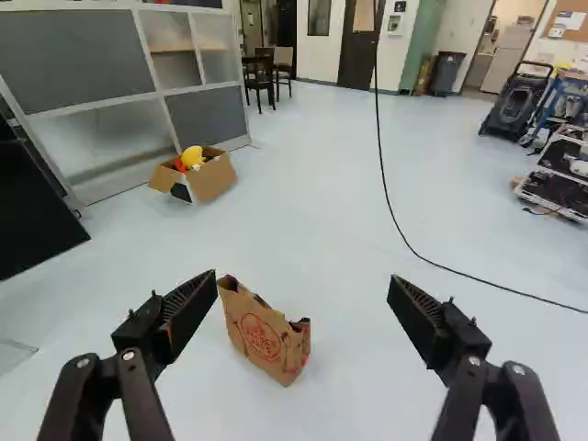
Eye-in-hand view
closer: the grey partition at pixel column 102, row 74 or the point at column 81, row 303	The point at column 81, row 303.
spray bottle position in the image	Not visible.
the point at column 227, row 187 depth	2.07 metres.
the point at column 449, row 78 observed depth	5.23 metres.
